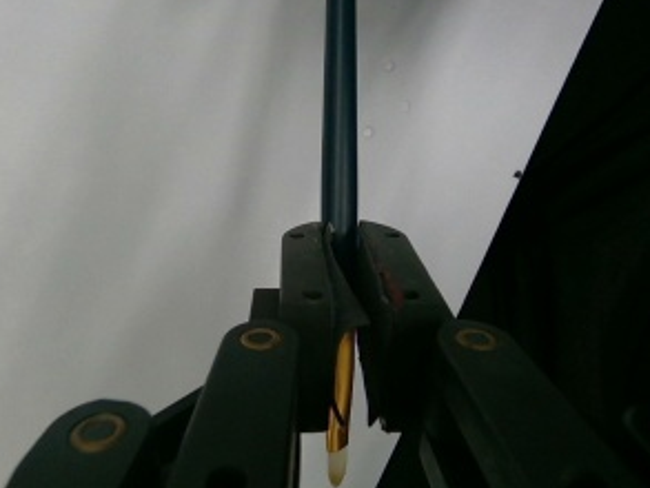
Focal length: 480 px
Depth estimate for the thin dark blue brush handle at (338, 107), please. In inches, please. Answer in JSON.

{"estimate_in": 3.6}

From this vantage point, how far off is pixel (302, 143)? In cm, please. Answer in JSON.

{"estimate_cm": 15.9}

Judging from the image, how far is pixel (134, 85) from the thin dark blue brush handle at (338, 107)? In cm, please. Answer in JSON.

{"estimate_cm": 8.8}

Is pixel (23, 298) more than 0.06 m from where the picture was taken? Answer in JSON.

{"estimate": true}

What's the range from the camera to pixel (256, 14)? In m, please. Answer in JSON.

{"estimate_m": 0.151}

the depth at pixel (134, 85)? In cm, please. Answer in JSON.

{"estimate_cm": 14.8}

